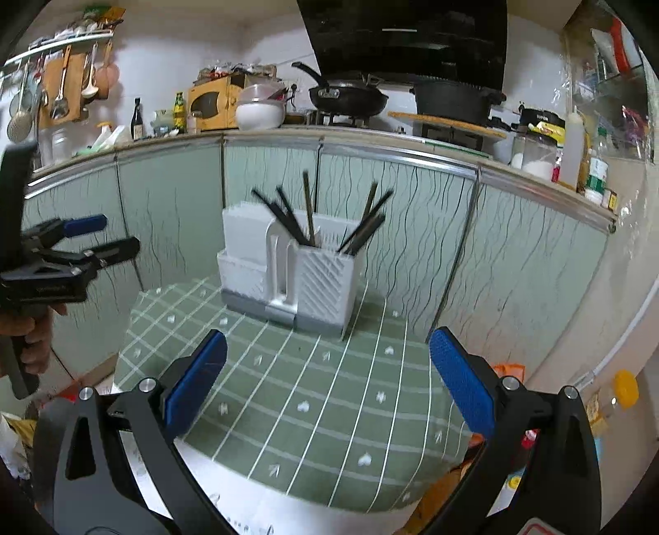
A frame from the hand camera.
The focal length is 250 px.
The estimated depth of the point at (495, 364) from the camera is 640mm.
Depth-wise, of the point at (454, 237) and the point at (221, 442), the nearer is the point at (221, 442).
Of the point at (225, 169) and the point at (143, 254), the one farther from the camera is the point at (225, 169).
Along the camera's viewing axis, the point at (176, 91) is 984mm out.
